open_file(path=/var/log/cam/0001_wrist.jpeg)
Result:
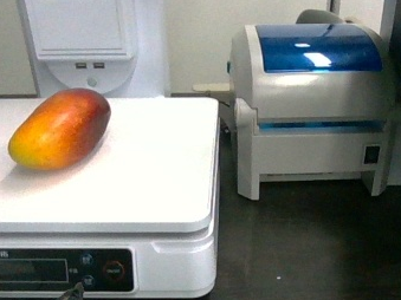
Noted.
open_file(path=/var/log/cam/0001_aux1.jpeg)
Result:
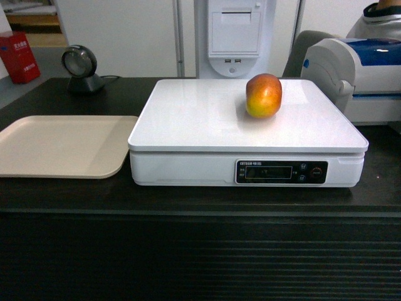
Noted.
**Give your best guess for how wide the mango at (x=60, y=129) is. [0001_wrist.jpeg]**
6.0 centimetres

